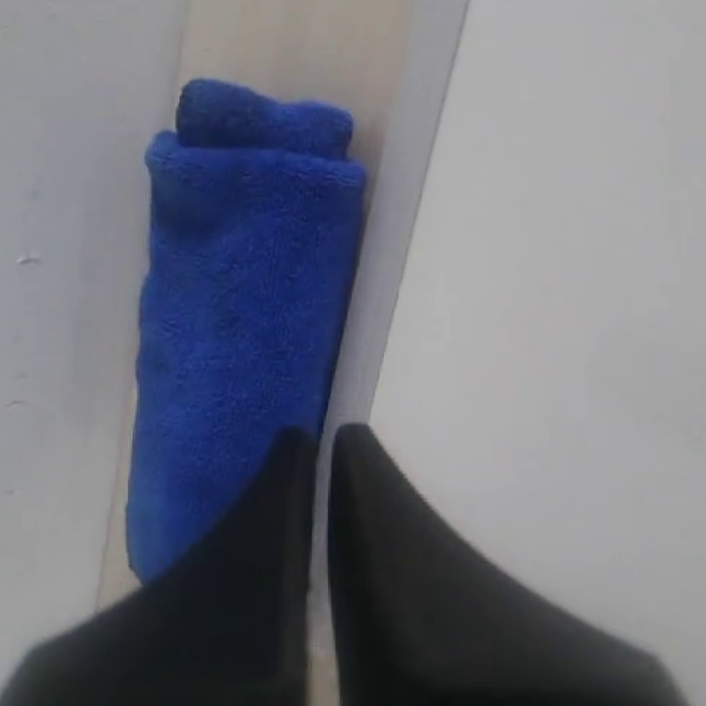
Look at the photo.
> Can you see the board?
Yes.
